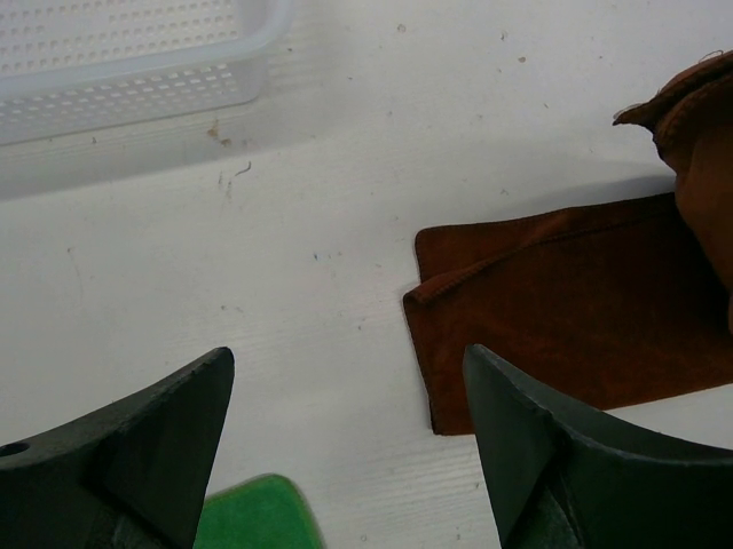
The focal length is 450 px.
the rust-brown towel @ column 573, row 297 camera depth:
0.34 m
est. distance the rust-brown towel @ column 573, row 297 to the surface at column 112, row 18:
0.44 m
larger camera distance the surface at column 180, row 398 or the surface at column 191, row 279:
the surface at column 191, row 279
the bright green towel @ column 246, row 520 depth:
0.30 m
the surface at column 112, row 18 depth estimate:
0.37 m
the surface at column 184, row 204 depth value:
0.34 m
measured distance the bright green towel @ column 246, row 520 to the surface at column 191, row 279:
0.17 m
